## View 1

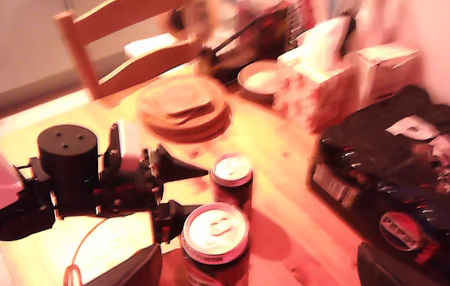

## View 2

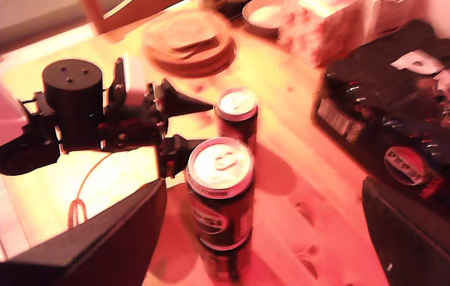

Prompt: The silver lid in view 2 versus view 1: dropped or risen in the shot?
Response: risen

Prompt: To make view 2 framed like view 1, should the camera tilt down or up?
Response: up

